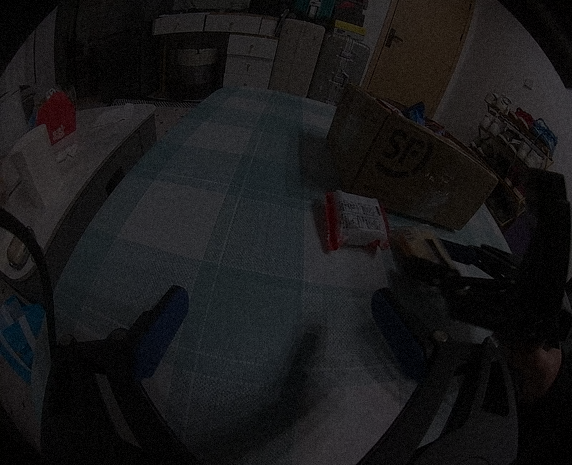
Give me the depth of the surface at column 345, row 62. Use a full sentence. Looking through the camera, the surface at column 345, row 62 is about 120.8 centimeters away.
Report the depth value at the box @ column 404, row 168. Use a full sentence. Measured from the camera, the box @ column 404, row 168 is 18.7 centimeters away.
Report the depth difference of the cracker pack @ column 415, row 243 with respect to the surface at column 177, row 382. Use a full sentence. Measured from the camera, the cracker pack @ column 415, row 243 sits behind the surface at column 177, row 382 by 8.5 centimeters.
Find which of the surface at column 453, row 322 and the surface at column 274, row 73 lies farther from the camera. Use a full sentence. Depth comparison of the surface at column 453, row 322 and the surface at column 274, row 73: the farther is the surface at column 274, row 73.
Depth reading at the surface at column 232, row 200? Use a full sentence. The surface at column 232, row 200 lies at roughly 19.6 centimeters from the camera.
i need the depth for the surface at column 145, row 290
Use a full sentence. The distance from the camera to the surface at column 145, row 290 is 12.3 centimeters.
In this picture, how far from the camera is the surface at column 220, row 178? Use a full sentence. Measured from the camera, the surface at column 220, row 178 is 21.3 centimeters away.
